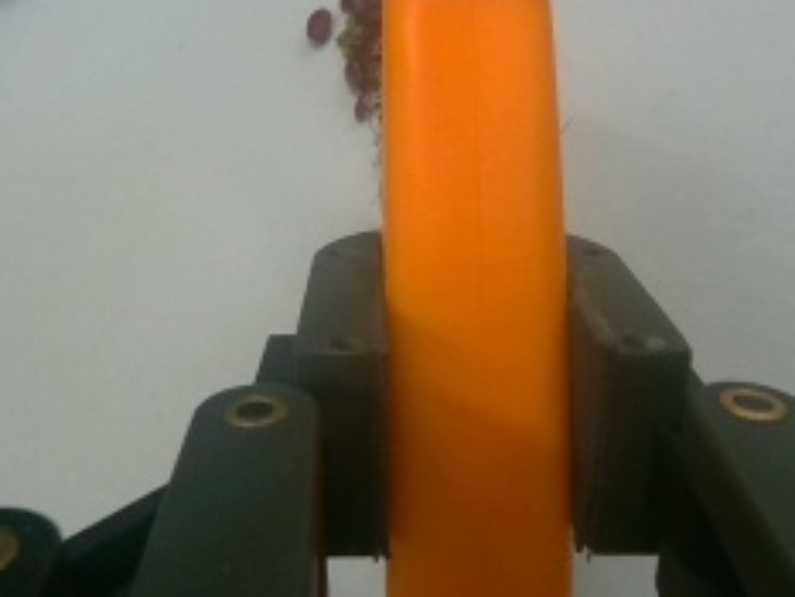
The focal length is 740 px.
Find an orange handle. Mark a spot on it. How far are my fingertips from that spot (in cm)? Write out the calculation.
Where the fingertips would meet: pixel (462, 360), depth ≈ 11.2 cm
Orange handle: pixel (479, 571), depth ≈ 8.4 cm
Forward = object depth - fingertip depth = 8.4 - 11.2 = -2.8 cm
Right of the fingertips ≈ 0.0 cm
Down from the fingertips ≈ 2.2 cm
Distance = √(forward² + right² + down²) = √((-2.8)² + 0.0² + 2.2²) = 3.6 cm
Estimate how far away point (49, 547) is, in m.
0.061
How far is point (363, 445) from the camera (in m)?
0.079
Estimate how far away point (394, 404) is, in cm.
8.5
